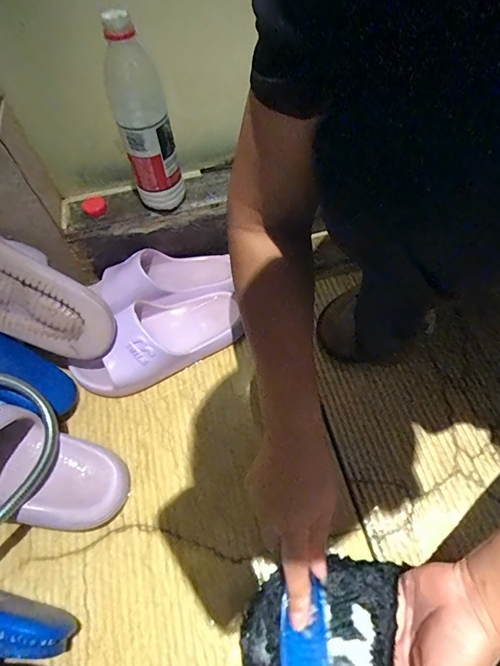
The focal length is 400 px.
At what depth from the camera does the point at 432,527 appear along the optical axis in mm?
444

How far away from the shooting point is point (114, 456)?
48.4cm

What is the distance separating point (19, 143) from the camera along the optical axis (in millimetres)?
482

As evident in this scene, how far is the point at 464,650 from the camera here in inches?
11.33

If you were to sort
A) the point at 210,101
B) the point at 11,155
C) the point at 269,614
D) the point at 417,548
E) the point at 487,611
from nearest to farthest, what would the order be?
the point at 487,611
the point at 269,614
the point at 417,548
the point at 11,155
the point at 210,101

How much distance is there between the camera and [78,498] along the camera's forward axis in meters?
0.443

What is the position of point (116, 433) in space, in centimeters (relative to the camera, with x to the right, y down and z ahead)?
(-16.8, 12.6, 51.7)

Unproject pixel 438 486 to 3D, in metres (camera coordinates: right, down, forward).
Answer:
(0.216, 0.176, 0.465)

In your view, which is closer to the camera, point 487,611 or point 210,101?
point 487,611

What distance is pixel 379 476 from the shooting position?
18.72 inches

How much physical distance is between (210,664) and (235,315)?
383 mm

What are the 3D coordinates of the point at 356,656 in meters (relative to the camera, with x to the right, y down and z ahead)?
(0.088, 0.266, 0.338)

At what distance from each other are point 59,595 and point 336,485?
1.042 ft

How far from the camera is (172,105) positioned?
1.610 ft

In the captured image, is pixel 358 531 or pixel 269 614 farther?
pixel 358 531

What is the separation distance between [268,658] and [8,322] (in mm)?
451

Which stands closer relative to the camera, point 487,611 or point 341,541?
point 487,611

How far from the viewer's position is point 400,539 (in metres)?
0.440

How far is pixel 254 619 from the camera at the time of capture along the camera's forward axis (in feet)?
1.248

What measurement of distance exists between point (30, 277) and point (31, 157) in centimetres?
17.5

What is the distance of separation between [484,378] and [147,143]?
0.505m

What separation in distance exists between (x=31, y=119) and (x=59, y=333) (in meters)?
0.254

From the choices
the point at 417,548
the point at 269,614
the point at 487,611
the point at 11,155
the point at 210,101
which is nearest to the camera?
the point at 487,611
